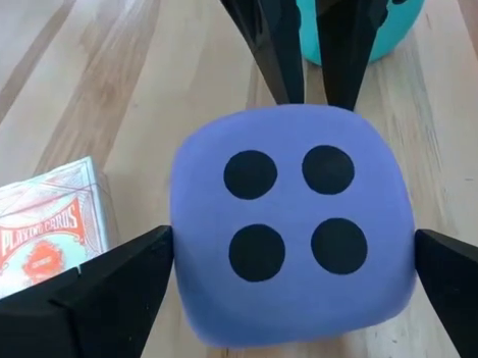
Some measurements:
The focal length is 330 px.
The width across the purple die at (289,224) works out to 7.6 centimetres.
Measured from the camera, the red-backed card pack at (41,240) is 17.4 centimetres away.
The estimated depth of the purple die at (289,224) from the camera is 10.2 centimetres.
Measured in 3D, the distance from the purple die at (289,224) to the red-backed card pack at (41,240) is 14.6 centimetres.
